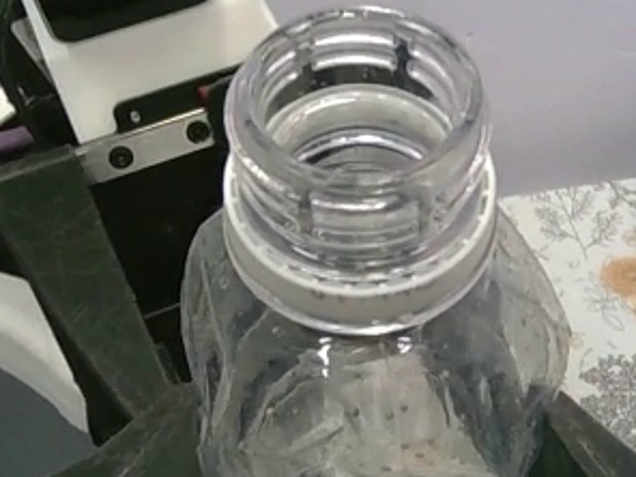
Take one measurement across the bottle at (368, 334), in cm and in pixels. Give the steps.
True span ≈ 5.8 cm
Opposite edges: (189, 359), (559, 308)
Apparent span = sqrt((559 - 189)^2 + (359 - 308)^2) = 373 px
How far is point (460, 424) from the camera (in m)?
0.12
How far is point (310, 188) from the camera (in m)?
0.09
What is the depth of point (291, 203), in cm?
9.6
